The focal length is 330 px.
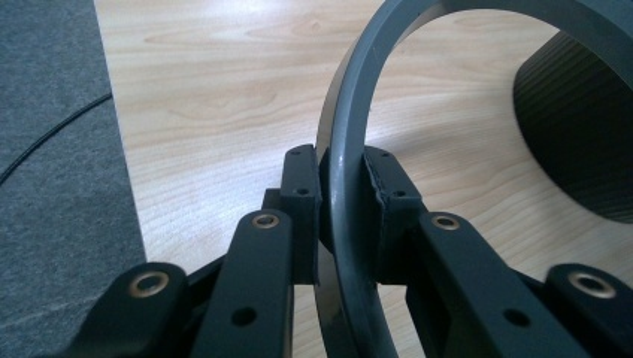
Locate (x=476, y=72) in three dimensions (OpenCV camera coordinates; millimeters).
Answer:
(158, -105, 316)

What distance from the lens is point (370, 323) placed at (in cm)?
7.5

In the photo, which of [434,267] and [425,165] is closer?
[434,267]

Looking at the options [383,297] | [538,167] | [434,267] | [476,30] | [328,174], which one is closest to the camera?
[434,267]

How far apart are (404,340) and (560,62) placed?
0.263 metres

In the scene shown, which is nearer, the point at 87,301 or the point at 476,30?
the point at 476,30

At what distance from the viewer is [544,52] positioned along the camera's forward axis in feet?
0.983

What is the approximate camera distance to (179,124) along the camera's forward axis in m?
0.220

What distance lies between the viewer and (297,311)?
195 mm

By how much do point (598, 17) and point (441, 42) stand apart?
0.195m

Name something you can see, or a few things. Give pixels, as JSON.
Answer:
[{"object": "ring", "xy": [345, 171]}]

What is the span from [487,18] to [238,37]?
27.4 centimetres

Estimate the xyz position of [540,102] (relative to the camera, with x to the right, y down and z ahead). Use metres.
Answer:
(0.199, -0.068, 0.285)

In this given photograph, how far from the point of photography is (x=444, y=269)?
0.060m

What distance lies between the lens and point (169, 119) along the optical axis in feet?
0.721

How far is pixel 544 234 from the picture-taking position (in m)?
0.266

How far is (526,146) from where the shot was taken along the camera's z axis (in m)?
0.298

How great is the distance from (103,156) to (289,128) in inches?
29.82
